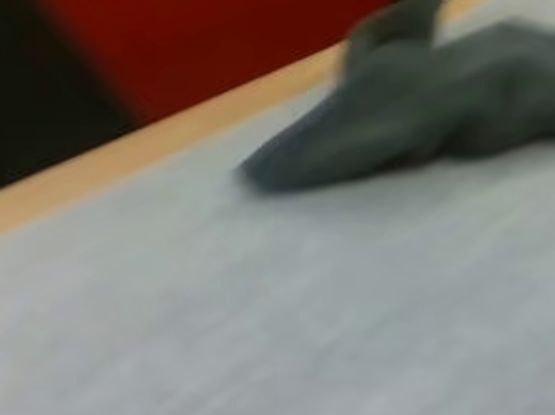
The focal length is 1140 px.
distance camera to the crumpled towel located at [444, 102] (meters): 0.629
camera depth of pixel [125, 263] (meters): 0.633
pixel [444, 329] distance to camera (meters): 0.564
